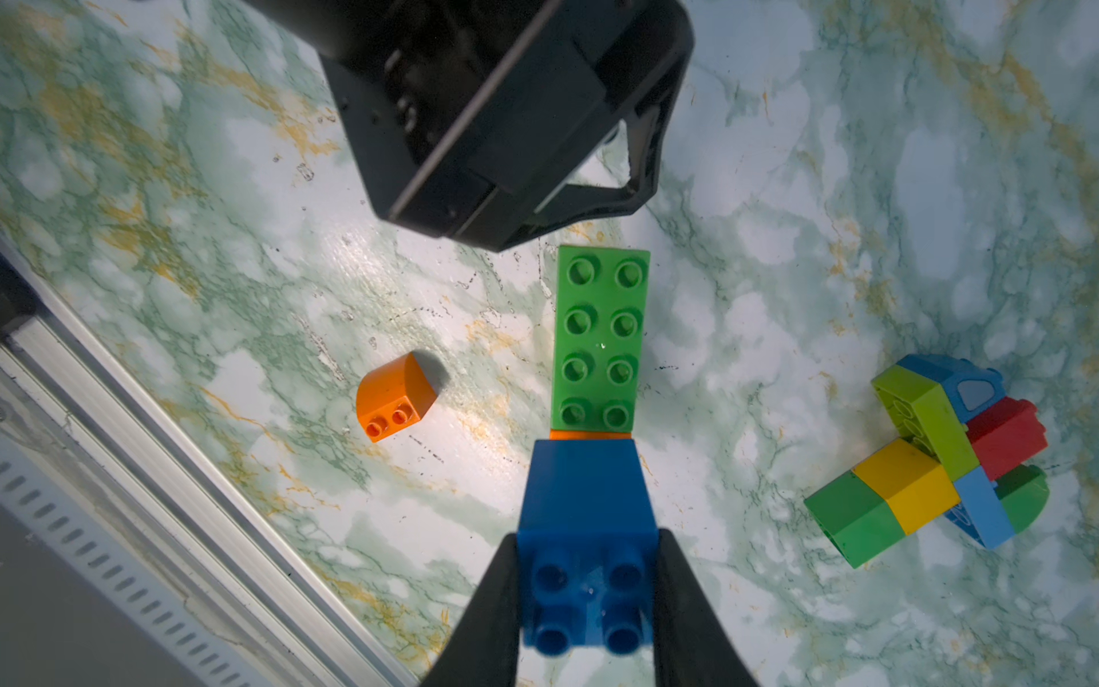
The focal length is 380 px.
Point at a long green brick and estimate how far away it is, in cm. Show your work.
Pixel: (600, 338)
Edges: (554, 337), (641, 342)
Apparent size = √((641 − 554)² + (342 − 337)²) = 87 px
Real size ≈ 2.9 cm
Distance = focal length × real size ÷ apparent size = 380 × 2.9 ÷ 87 = 12.7 cm
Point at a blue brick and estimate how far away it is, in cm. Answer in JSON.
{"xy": [586, 505], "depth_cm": 9.0}
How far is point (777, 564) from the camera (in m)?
0.284
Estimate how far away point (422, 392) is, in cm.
22.4
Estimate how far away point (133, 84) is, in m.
0.190
